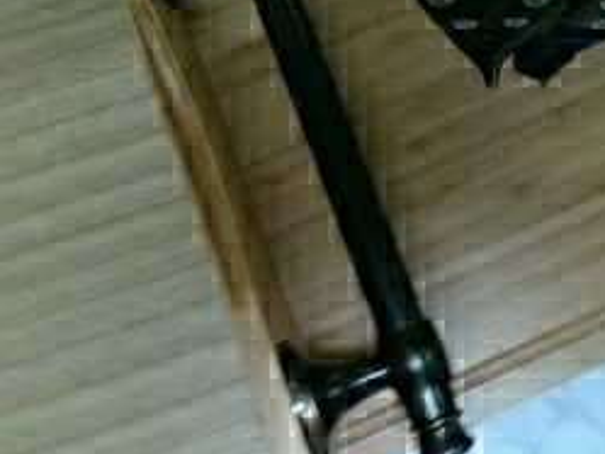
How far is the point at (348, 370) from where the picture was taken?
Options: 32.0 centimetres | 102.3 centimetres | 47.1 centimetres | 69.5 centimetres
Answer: 32.0 centimetres
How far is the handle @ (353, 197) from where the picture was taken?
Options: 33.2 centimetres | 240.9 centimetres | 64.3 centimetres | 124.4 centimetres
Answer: 33.2 centimetres
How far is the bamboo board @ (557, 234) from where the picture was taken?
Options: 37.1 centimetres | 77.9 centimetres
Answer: 37.1 centimetres
